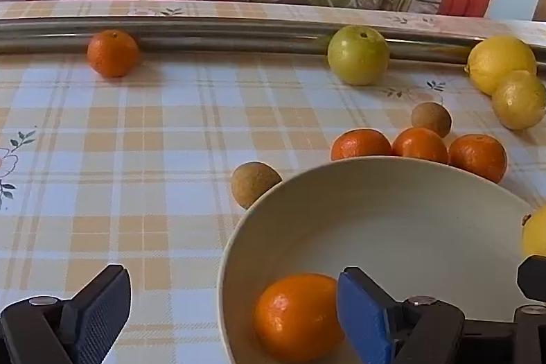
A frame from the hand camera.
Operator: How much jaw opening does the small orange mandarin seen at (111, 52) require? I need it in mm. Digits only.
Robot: 39
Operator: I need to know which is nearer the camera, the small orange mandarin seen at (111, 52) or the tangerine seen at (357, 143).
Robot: tangerine
